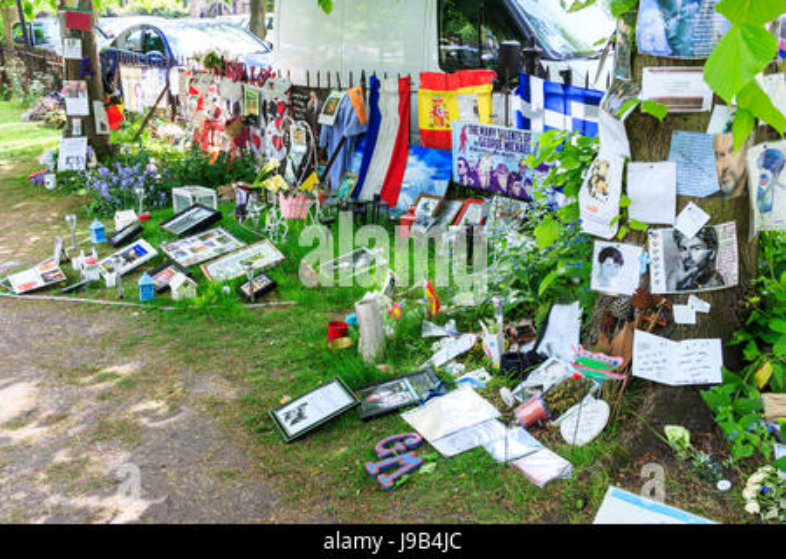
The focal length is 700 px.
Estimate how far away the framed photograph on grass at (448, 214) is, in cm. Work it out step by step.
Opposite edges: (459, 199), (440, 226)
Physical size ≈ 32.3 cm
Size in the image = √((459 − 440)² + (226 − 199)²) = 33 px
Depth = focal length × physical size ÷ size in the image = 700 × 32.3 ÷ 33 = 685.2 cm
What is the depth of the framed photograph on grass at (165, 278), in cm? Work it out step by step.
Opposite edges: (155, 292), (188, 272)
Physical size ≈ 34.2 cm
Size in the image = √((188 − 155)² + (292 − 272)²) = 39 px
Depth = focal length × physical size ÷ size in the image = 700 × 34.2 ÷ 39 = 613.8 cm
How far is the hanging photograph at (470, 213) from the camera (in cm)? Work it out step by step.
Opposite edges: (457, 215), (485, 215)
Physical size ≈ 27.0 cm
Size in the image = 485 − 457 = 28 px
Depth = focal length × physical size ÷ size in the image = 700 × 27.0 ÷ 28 = 675.0 cm
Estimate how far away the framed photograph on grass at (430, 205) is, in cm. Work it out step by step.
Opposite edges: (415, 205), (441, 205)
Physical size ≈ 26.1 cm
Size in the image = 441 − 415 = 26 px
Depth = focal length × physical size ÷ size in the image = 700 × 26.1 ÷ 26 = 702.7 cm
